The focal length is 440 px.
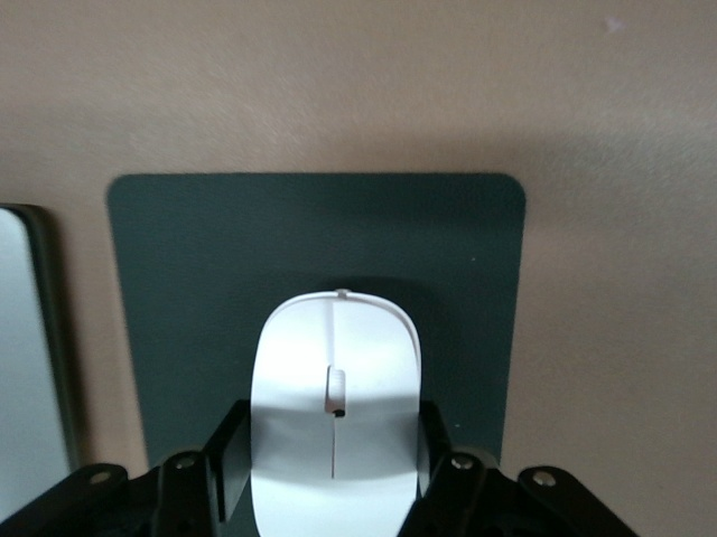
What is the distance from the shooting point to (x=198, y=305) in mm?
179

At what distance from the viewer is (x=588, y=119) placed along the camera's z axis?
155 millimetres

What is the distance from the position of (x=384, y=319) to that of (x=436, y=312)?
0.157 ft

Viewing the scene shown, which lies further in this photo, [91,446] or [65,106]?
[91,446]

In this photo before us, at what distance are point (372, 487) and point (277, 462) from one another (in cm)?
3.2

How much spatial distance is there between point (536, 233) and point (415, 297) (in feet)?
0.172

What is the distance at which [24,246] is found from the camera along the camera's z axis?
6.48 inches

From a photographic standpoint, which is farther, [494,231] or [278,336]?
[494,231]

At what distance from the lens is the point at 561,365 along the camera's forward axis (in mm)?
180

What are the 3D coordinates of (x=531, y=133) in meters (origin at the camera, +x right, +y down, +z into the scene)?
(0.062, -0.051, 0.157)

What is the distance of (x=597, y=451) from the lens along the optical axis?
0.190m

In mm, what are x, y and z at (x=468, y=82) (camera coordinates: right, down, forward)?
(38, -68, 153)

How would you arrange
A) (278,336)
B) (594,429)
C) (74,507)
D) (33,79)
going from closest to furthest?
1. (74,507)
2. (278,336)
3. (33,79)
4. (594,429)

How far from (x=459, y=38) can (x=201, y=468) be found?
0.516 feet

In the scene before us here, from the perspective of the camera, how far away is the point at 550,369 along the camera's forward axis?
18.1 centimetres

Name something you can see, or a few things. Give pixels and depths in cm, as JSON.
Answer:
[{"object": "white mouse", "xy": [335, 404], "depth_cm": 13.7}, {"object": "pale slab", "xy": [28, 347], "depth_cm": 17.8}]

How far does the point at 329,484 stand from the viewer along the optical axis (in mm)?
143

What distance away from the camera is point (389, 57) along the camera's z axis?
15.2 centimetres
